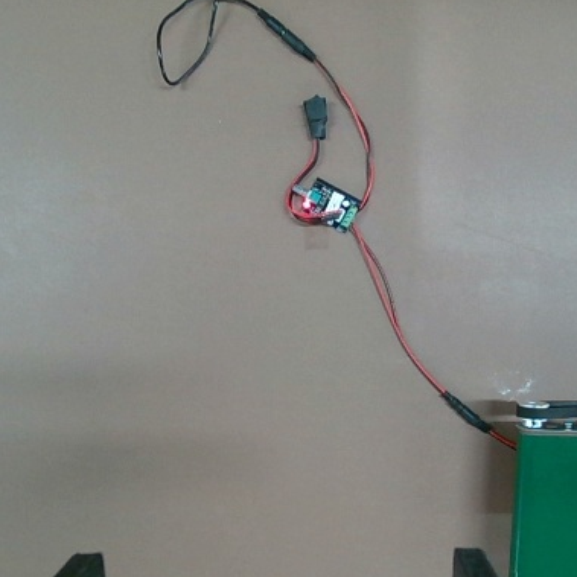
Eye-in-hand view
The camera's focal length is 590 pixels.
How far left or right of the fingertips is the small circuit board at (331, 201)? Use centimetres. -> right by 2.0 centimetres
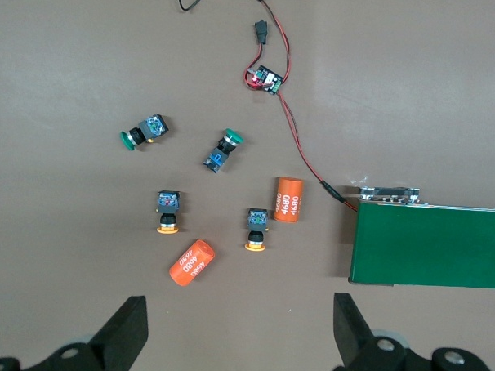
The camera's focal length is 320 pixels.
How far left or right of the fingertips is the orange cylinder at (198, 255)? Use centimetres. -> left by 10.9 centimetres
